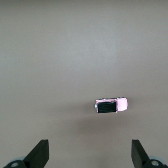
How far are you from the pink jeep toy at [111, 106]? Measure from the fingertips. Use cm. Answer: 38.2cm.
